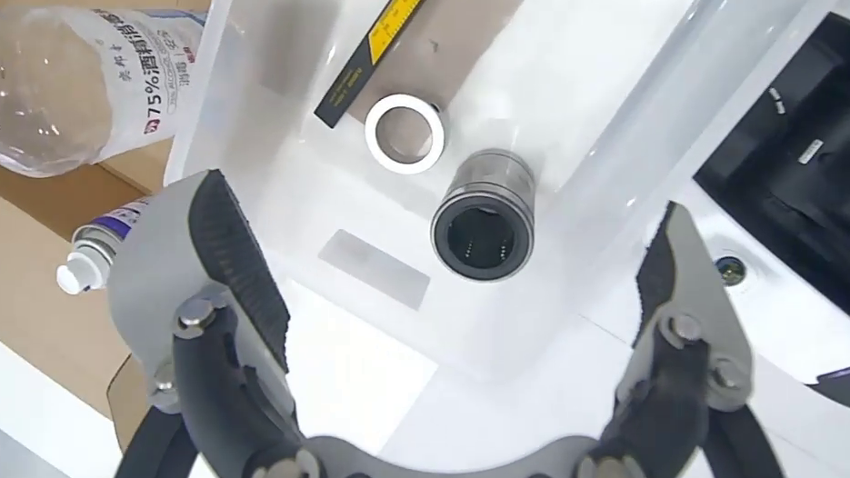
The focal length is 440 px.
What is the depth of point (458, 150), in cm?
27.6
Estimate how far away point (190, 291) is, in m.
0.09
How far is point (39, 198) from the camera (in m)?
0.29
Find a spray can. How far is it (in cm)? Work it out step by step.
Pixel: (99, 240)
Endpoints: (71, 295), (116, 208)
Apparent span = √((116 - 71)² + (295 - 208)²) = 98 px
Real span ≈ 5.1 cm
Distance = focal length × real span / apparent span = 440 × 5.1 / 98 = 22.9 cm
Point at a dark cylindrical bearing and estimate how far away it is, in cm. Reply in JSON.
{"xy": [484, 224], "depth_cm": 21.8}
